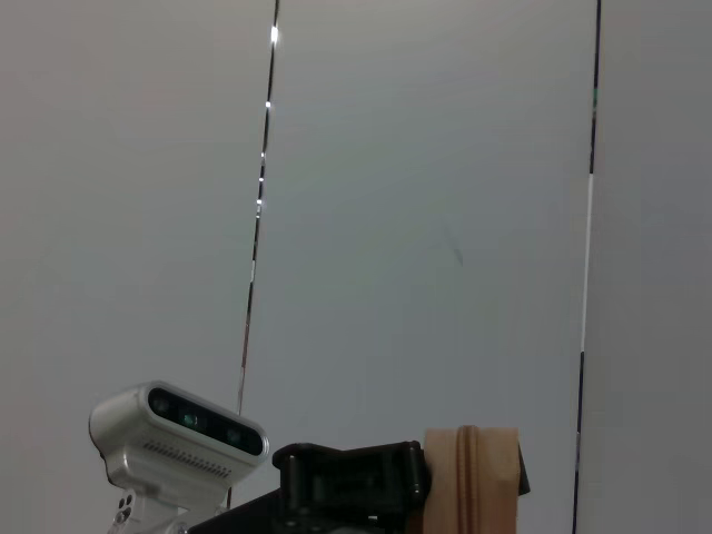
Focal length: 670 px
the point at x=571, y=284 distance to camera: 0.85 m.
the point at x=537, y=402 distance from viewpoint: 0.83 m.
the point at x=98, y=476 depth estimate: 0.72 m.
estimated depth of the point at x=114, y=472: 0.35 m.
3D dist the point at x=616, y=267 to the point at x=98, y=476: 0.63 m.
